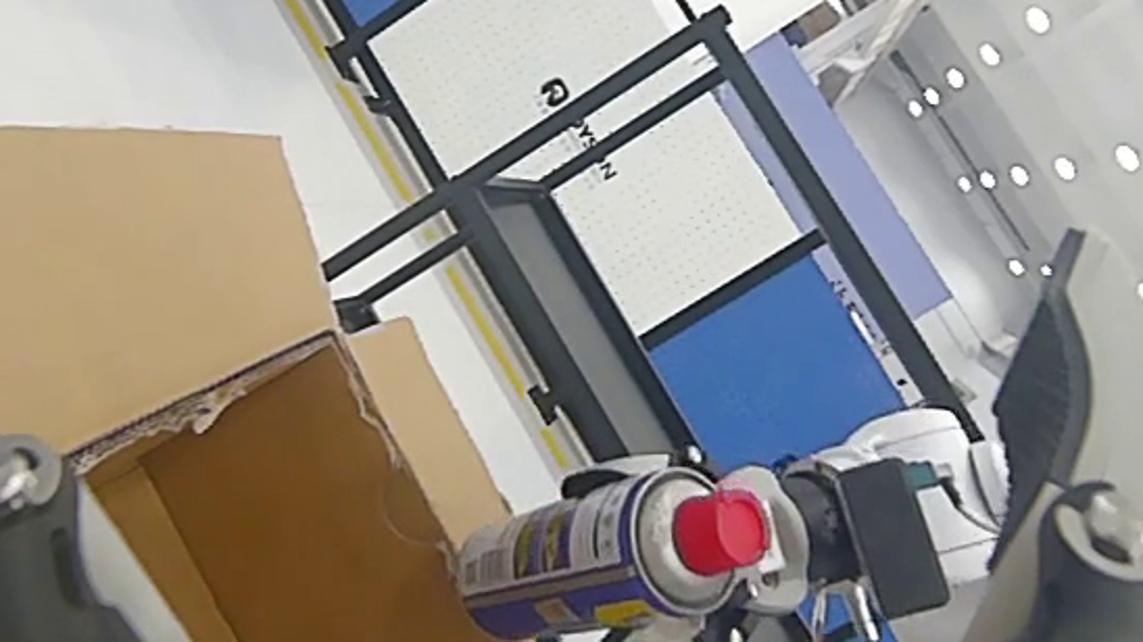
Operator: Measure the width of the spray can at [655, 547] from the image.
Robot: 6.1 centimeters
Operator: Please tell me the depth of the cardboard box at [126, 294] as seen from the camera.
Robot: 39.6 centimeters
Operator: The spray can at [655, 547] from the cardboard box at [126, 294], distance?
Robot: 24.3 centimeters
